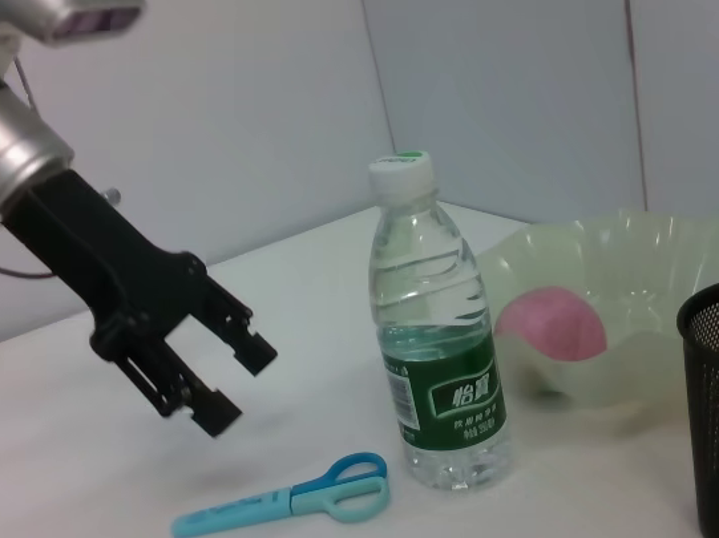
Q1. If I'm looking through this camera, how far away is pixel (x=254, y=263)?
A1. around 86.9 centimeters

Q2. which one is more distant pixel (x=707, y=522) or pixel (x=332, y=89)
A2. pixel (x=332, y=89)

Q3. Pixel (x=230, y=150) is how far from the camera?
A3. around 88.8 centimeters

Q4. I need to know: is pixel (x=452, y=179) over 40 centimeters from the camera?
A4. yes

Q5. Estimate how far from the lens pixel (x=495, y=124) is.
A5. around 78.1 centimeters

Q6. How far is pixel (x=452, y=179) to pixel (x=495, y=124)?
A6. around 12.0 centimeters

